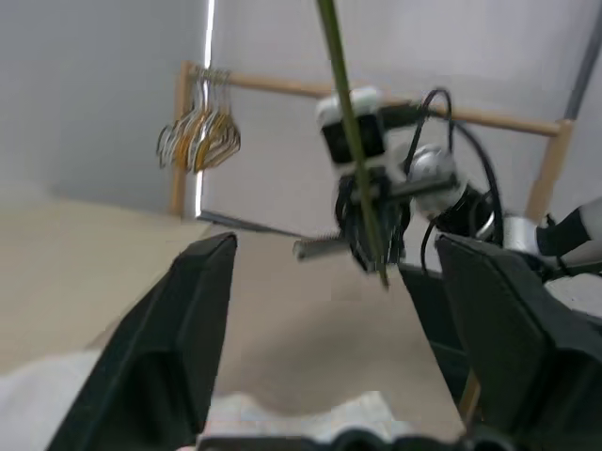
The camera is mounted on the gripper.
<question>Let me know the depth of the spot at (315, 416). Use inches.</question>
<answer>12.3 in.</answer>
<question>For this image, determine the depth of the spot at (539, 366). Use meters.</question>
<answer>0.064 m.</answer>
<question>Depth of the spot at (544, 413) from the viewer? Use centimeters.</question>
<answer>6.7 cm.</answer>
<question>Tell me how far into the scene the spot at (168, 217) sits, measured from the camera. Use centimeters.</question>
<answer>82.0 cm.</answer>
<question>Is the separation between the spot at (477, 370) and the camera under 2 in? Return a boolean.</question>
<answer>False</answer>
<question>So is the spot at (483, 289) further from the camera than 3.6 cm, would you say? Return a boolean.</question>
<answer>True</answer>
